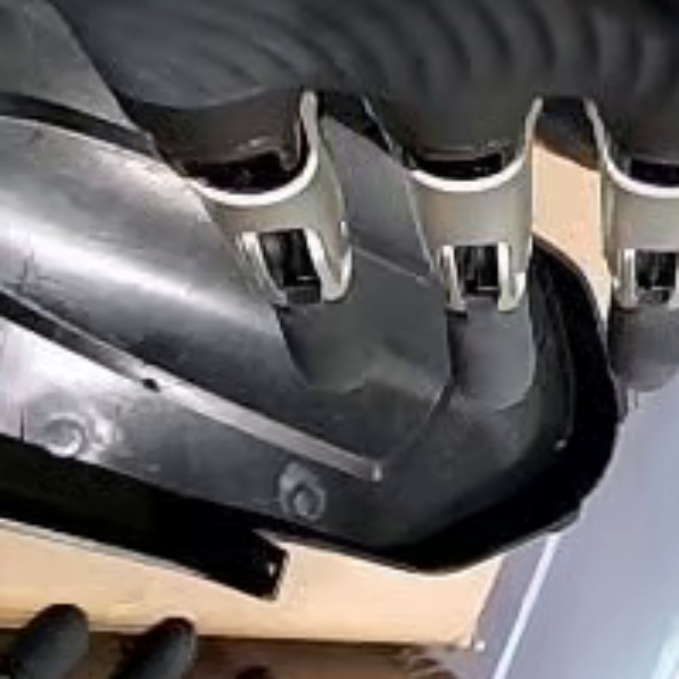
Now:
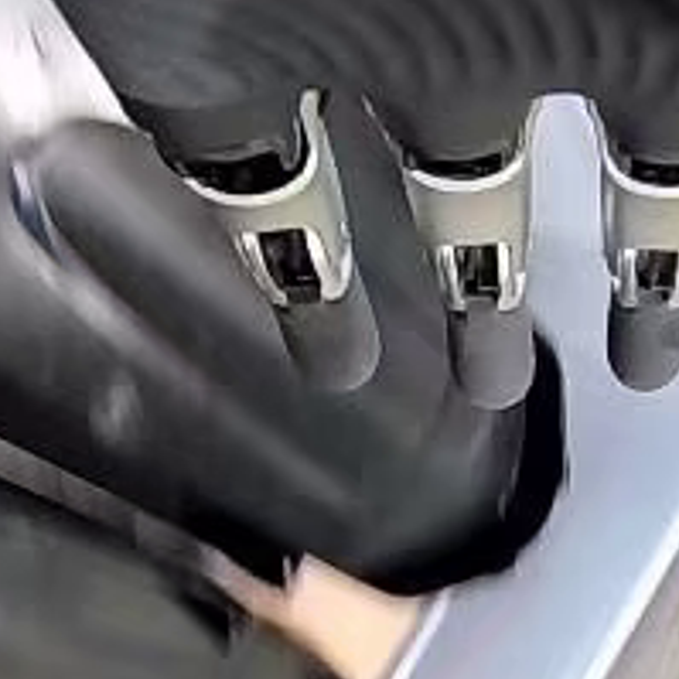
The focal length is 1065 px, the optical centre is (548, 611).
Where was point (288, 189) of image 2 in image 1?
on the gripper
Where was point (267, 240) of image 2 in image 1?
on the gripper
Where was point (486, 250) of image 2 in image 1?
on the gripper
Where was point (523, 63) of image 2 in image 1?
on the gripper
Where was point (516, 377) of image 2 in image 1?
on the gripper
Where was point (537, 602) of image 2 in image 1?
out of view
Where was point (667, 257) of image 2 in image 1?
on the gripper
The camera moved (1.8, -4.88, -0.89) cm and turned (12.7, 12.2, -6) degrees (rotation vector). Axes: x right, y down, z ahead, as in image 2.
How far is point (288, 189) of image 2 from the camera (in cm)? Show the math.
In image 1: it moves with the camera, so can't triangulate
Depth by eye ≈ 12.3 cm
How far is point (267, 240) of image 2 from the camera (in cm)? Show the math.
In image 1: it moves with the camera, so can't triangulate
Depth by eye ≈ 13.5 cm
